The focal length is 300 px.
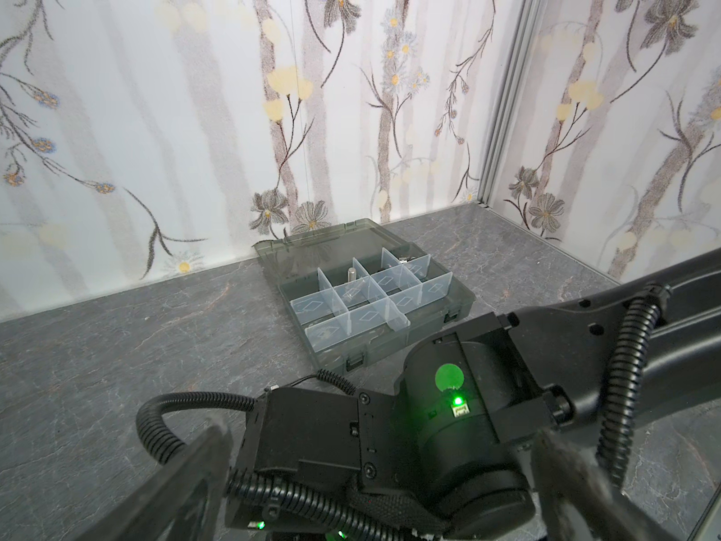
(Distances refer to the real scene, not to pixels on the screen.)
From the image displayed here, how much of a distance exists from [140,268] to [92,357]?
0.649 ft

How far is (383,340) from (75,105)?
570 mm

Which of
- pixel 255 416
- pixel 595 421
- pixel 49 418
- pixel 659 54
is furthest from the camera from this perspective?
pixel 659 54

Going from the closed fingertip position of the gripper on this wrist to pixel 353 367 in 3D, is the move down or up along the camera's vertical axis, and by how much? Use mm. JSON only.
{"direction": "down", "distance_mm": 84}

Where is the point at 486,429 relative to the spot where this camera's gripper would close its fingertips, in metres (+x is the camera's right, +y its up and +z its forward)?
(0.050, -0.015, 0.035)

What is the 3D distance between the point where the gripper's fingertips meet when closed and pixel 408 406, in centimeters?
8.7

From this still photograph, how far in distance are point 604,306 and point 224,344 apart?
1.641ft

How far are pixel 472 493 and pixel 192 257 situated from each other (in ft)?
2.253

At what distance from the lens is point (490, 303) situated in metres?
0.582

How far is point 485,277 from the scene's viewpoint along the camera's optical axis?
2.120ft

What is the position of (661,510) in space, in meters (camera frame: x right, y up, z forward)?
(0.342, -0.255, 0.320)

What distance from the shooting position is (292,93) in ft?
1.994

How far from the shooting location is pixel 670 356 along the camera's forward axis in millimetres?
117

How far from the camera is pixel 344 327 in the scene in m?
0.494

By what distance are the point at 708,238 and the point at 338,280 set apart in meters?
0.750

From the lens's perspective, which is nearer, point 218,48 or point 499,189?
point 218,48

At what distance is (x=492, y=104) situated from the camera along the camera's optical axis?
0.860m

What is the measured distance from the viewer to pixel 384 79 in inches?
26.81

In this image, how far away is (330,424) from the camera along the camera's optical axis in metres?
0.157

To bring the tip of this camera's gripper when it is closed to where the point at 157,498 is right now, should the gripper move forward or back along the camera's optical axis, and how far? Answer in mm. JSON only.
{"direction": "back", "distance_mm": 27}

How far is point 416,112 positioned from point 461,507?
798 millimetres

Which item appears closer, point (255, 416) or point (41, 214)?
point (255, 416)

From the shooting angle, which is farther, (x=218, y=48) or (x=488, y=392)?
(x=218, y=48)

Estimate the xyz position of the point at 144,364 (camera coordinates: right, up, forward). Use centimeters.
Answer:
(-31.8, -13.0, 47.0)

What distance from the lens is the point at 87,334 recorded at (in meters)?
0.514

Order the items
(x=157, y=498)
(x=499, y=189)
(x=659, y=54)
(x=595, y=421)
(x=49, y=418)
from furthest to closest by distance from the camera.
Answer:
(x=499, y=189)
(x=659, y=54)
(x=49, y=418)
(x=595, y=421)
(x=157, y=498)

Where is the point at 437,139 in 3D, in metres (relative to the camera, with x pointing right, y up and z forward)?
(0.220, 0.342, 0.829)
